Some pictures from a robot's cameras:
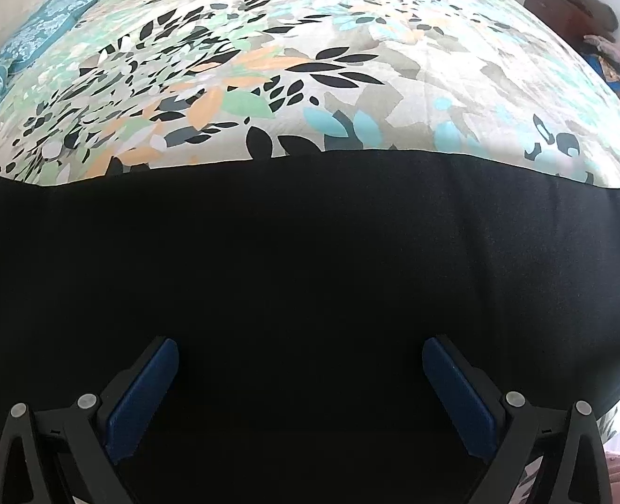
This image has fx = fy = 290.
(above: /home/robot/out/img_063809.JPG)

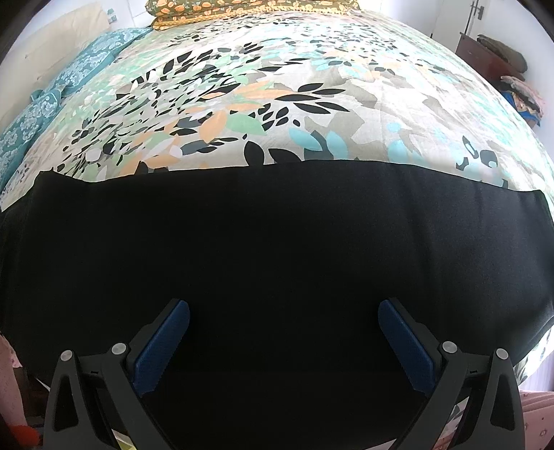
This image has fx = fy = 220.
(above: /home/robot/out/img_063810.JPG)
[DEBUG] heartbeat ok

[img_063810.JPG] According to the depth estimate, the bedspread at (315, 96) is 0.214 m from the camera.
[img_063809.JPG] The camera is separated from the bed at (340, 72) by 0.199 m.
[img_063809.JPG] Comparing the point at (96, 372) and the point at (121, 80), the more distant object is the point at (121, 80).
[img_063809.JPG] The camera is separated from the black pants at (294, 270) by 0.119 m.
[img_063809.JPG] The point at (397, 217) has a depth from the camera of 0.125 m.
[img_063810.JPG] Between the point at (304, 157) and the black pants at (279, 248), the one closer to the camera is the black pants at (279, 248).
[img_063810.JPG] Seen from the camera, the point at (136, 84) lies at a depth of 0.328 m.
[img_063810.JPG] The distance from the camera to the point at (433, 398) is 0.035 m.
